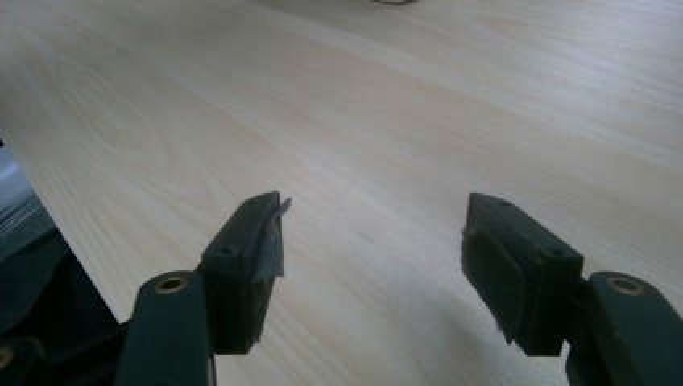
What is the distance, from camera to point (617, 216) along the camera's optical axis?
0.136m

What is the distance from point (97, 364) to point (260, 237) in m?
0.037

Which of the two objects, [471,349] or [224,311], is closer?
[224,311]

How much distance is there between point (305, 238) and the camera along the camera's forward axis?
15.8 cm

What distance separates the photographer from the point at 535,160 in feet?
0.513

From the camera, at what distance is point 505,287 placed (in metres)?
0.078

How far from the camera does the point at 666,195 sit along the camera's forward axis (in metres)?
0.136

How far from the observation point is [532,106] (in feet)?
0.567

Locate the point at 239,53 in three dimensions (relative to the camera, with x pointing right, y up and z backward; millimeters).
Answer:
(-72, 99, -249)

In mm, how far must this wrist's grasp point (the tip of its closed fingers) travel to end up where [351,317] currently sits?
48

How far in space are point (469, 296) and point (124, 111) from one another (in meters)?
0.243

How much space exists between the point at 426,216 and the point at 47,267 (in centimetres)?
31.7

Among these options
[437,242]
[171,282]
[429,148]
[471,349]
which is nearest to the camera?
[171,282]

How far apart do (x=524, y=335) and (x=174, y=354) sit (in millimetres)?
66

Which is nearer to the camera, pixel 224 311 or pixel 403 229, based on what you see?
pixel 224 311

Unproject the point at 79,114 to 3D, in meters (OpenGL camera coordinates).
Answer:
(-0.186, 0.056, -0.248)

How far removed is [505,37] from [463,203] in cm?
11.7

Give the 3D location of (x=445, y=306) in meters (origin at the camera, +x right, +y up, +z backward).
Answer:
(0.039, -0.043, -0.131)

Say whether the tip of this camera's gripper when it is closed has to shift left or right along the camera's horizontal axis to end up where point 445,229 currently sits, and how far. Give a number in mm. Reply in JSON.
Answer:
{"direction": "right", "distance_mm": 35}

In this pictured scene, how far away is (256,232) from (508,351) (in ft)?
0.318

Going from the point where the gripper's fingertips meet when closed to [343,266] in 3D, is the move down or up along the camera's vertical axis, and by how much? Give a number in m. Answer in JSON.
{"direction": "down", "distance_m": 0.024}

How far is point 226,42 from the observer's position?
26.1cm

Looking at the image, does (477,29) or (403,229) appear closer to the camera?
(403,229)

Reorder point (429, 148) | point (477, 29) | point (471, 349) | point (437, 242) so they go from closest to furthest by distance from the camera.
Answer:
point (471, 349)
point (437, 242)
point (429, 148)
point (477, 29)

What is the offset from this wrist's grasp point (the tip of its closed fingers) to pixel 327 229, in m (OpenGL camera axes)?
(-0.015, -0.010, -0.046)

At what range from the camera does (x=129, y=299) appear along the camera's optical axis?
15.8 centimetres

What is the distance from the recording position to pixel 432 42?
0.214m
